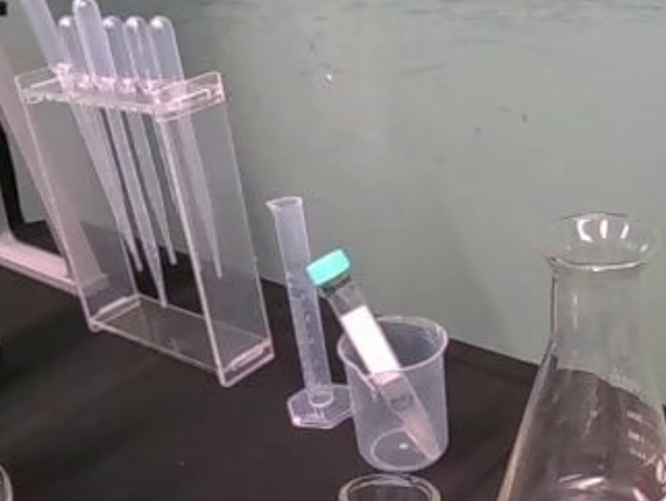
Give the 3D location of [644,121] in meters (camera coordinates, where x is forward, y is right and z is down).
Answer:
(0.691, 0.260, -0.107)

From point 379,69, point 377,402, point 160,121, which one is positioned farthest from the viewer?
point 379,69

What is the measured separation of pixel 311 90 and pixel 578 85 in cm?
33.9

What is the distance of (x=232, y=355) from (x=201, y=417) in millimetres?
49

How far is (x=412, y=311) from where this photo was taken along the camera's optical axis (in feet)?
3.22

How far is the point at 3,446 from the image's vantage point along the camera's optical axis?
503mm

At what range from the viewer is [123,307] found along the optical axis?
0.64 meters

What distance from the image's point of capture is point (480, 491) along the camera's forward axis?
40.5 cm

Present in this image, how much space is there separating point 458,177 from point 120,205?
1.254 ft

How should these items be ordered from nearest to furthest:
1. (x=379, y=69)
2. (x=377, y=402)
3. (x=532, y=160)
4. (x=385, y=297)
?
(x=377, y=402), (x=532, y=160), (x=379, y=69), (x=385, y=297)

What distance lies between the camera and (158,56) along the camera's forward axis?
0.48 m

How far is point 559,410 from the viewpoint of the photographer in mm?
319

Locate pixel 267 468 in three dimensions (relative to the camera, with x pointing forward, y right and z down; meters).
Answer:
(0.446, -0.036, 0.122)

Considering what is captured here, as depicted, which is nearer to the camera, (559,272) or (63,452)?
(559,272)

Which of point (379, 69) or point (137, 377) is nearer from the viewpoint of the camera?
point (137, 377)

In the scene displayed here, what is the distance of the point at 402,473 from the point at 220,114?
0.23 m

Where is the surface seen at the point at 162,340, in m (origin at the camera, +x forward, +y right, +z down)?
(0.594, -0.125, 0.066)

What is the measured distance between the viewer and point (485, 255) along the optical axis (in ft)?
2.85

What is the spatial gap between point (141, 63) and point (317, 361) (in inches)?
8.04

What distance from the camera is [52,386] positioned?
56.1cm

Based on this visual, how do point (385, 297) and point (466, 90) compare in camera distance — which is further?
point (385, 297)

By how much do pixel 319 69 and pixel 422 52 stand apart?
151 millimetres

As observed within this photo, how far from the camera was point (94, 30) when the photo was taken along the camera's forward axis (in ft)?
1.69
